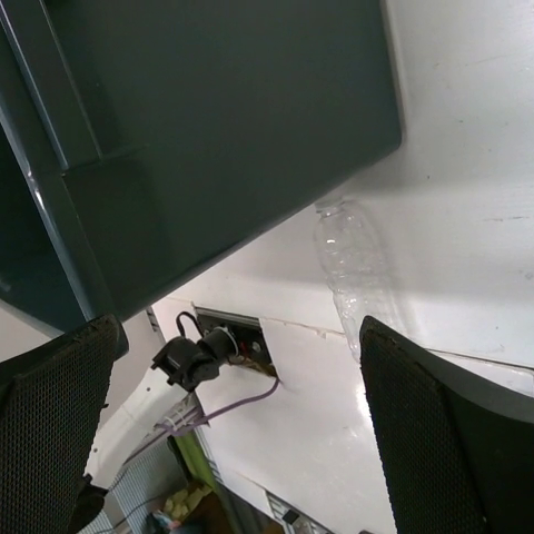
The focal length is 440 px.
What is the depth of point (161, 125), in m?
0.23
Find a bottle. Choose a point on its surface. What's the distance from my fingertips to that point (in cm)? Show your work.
Where the fingertips would meet: at (237, 322), depth ≈ 14.9 cm
Bottle: at (350, 256), depth ≈ 49.4 cm
Ahead = object depth − fingertip depth = 49.4 − 14.9 = 34.5 cm
Right of the fingertips ≈ 11.4 cm
Down from the fingertips ≈ -3.6 cm
Total distance = √(ahead² + right² + down²) = √(34.5² + 11.4² + (-3.6)²) = 36.5 cm
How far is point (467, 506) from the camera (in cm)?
7.3
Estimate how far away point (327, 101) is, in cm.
32.9
